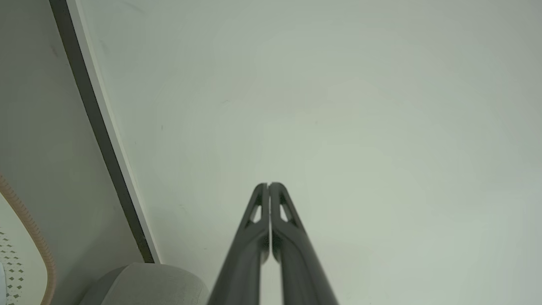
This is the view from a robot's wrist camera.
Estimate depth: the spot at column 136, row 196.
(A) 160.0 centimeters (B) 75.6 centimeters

(B)

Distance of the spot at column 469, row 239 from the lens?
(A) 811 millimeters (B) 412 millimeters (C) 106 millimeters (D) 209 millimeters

(A)

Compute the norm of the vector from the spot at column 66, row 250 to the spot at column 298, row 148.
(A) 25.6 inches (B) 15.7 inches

(A)

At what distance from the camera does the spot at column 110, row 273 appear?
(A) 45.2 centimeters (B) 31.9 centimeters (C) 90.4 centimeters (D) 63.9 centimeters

(D)

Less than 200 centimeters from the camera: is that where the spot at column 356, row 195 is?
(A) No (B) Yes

(B)

